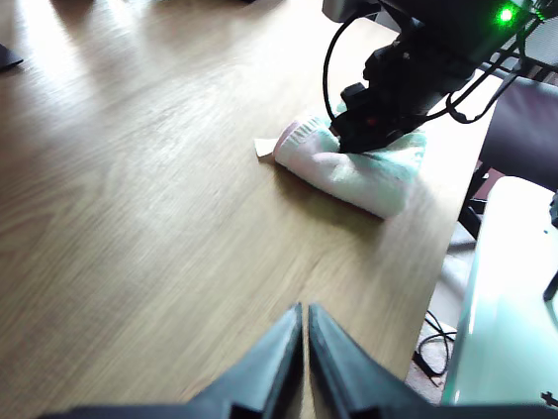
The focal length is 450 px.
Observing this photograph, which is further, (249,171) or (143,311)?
(249,171)

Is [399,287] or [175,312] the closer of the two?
[175,312]

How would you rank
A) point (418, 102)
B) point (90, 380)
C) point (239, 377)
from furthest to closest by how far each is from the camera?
point (418, 102) > point (90, 380) > point (239, 377)

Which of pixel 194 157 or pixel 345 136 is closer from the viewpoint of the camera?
pixel 345 136

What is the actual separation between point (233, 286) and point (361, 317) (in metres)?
0.098

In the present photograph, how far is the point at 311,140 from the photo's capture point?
397mm

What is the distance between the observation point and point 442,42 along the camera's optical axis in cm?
30.4

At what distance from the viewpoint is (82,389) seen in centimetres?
25.7

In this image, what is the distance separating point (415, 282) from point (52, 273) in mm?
270

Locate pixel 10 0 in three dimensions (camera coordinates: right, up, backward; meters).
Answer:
(-0.307, 0.239, -0.525)

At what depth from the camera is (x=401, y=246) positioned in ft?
1.278

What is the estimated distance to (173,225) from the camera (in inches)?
13.78

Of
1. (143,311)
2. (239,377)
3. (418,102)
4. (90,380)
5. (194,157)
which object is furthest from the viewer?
(194,157)

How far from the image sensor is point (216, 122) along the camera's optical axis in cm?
45.1

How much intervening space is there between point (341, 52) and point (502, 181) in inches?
10.71

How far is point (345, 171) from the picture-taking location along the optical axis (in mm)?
380

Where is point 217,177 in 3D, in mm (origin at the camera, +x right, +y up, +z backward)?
(-55, 28, -397)

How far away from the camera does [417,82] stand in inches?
13.12

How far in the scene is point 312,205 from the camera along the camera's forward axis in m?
0.399

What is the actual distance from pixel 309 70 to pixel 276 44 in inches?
2.60

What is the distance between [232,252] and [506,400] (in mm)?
220

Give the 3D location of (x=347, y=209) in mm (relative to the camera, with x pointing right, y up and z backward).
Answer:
(63, 0, -406)

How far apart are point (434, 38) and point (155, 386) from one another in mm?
287
